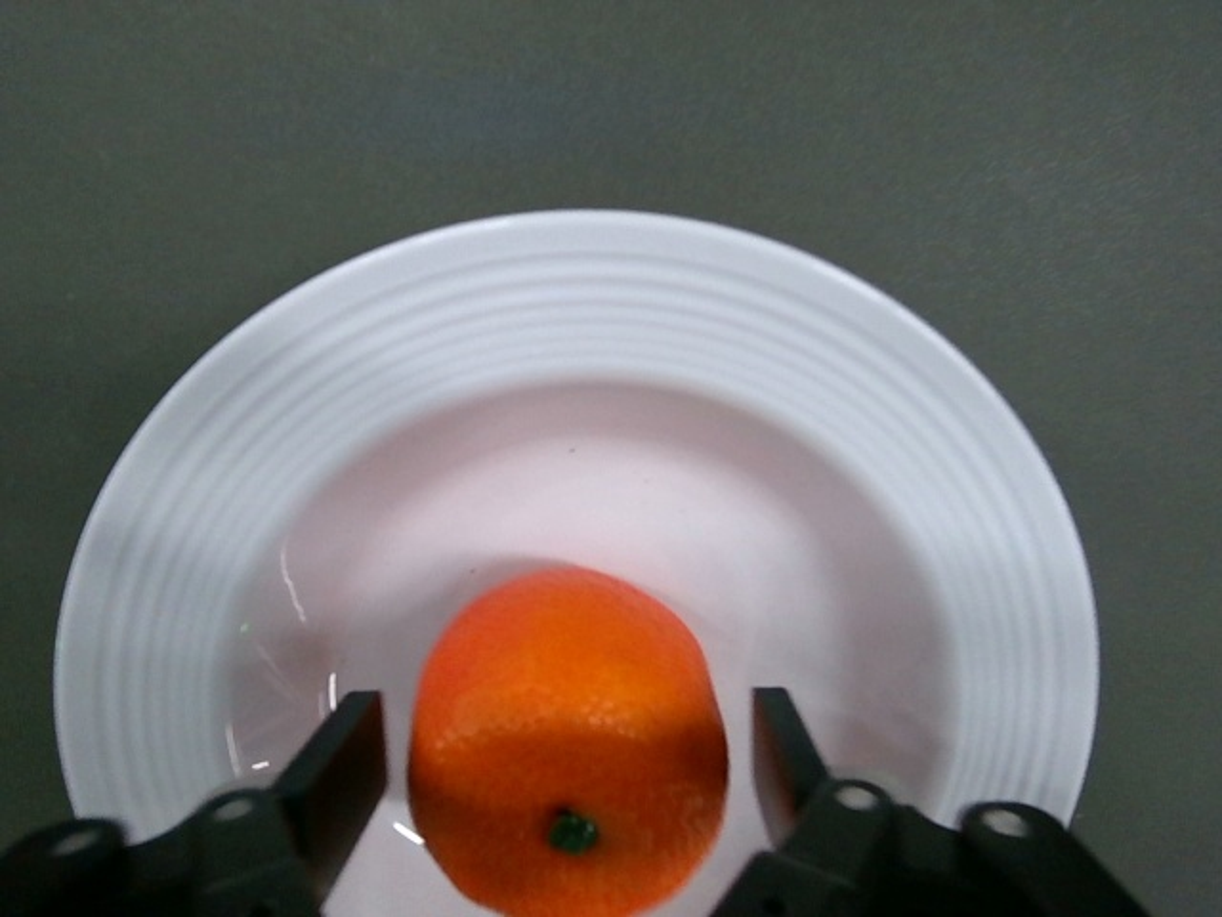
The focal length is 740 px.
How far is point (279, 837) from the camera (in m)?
0.101
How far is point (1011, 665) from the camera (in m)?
0.154
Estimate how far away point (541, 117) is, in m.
0.157
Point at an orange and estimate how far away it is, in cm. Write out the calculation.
Position in the image: (568, 738)
Opposite edges: (411, 741), (726, 741)
Span in pixels = 726 − 411 = 315 px
True span ≈ 6.0 cm
Distance = focal length × true span ÷ span in pixels = 740 × 6.0 ÷ 315 = 14.1 cm
